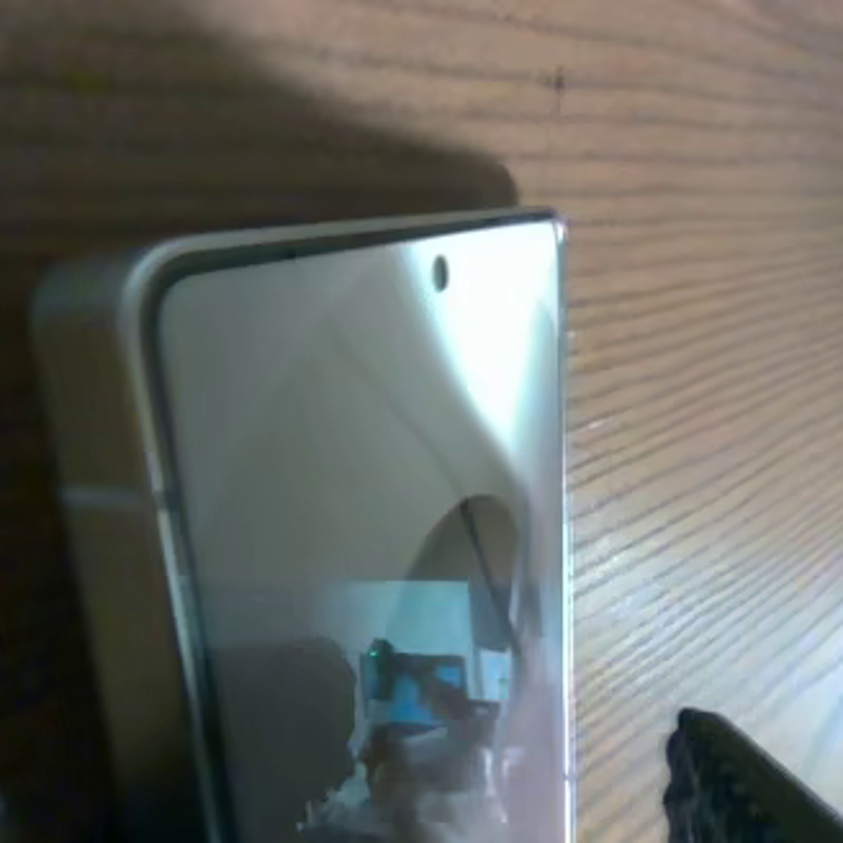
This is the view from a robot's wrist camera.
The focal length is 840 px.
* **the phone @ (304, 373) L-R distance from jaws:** 1.5 centimetres to the left
